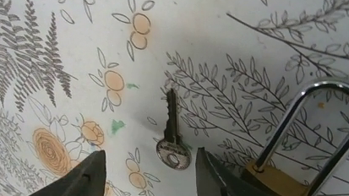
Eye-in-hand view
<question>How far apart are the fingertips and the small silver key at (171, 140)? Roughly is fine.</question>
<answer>2 centimetres</answer>
